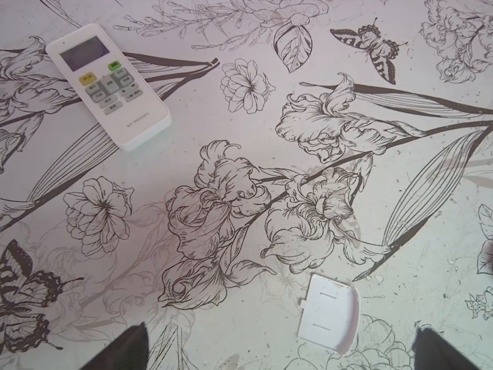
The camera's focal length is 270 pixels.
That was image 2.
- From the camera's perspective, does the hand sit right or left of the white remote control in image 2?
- Right
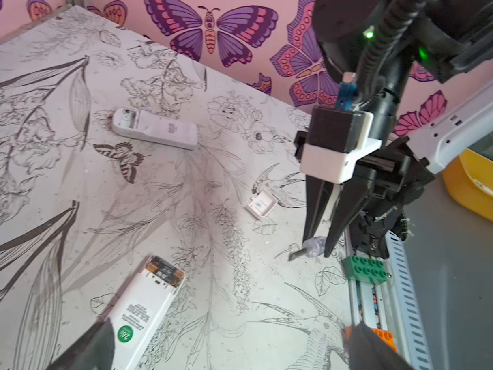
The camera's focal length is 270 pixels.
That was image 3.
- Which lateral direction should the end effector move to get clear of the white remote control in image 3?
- Right
